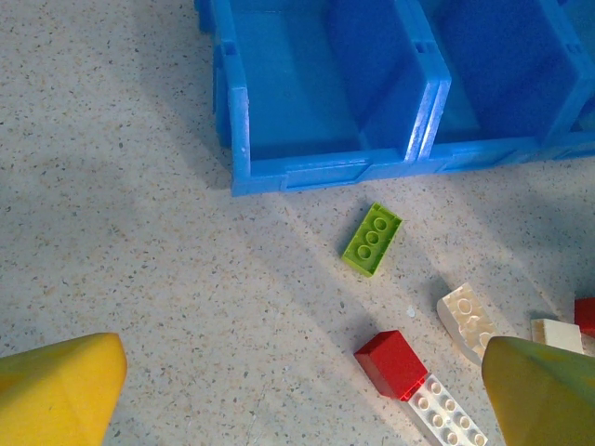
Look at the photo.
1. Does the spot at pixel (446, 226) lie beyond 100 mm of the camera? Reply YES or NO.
YES.
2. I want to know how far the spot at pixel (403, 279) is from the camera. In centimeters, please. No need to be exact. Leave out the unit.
33
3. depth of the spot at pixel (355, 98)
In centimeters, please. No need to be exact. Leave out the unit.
36
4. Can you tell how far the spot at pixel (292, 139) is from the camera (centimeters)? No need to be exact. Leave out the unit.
35
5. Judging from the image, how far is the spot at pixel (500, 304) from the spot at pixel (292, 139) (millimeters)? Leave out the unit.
252
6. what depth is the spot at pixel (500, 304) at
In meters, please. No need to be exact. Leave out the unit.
0.34
